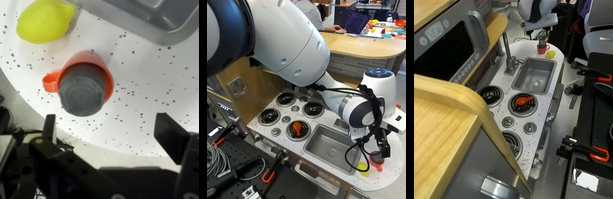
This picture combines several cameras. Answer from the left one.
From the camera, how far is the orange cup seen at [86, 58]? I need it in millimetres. 187
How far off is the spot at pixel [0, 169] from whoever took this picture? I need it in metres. 0.087
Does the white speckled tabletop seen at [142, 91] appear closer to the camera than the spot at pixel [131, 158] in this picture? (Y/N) Y
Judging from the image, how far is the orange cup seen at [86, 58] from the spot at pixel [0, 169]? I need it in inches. 5.0
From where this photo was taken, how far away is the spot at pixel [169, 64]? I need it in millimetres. 234
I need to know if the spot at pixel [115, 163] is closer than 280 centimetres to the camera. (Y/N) Y
